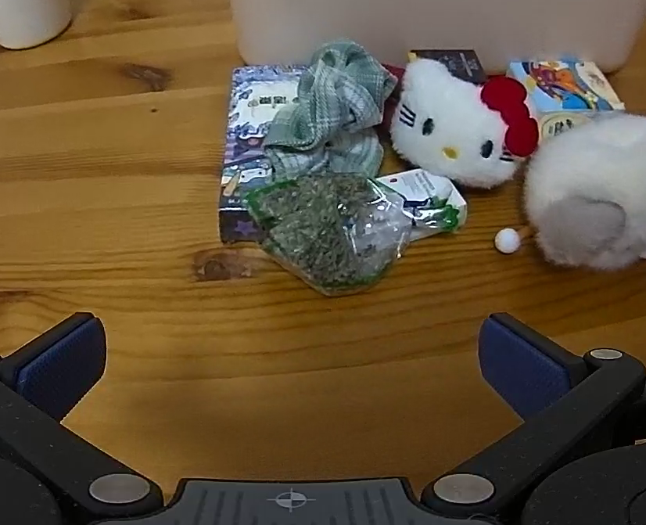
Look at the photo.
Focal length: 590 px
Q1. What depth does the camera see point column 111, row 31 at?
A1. 38.7 cm

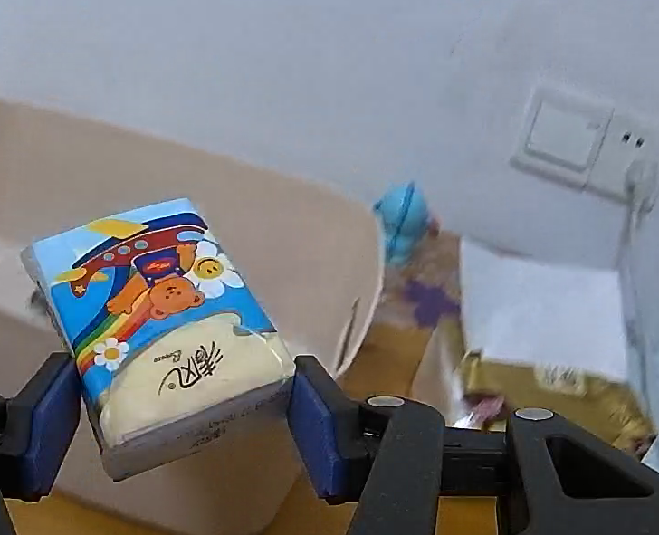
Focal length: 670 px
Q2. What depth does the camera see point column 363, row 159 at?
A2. 67.4 cm

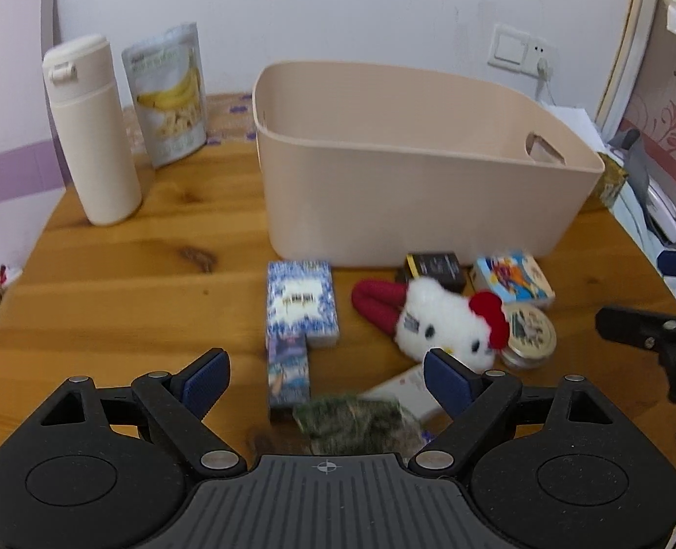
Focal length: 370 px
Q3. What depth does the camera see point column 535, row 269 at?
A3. 28.6 cm

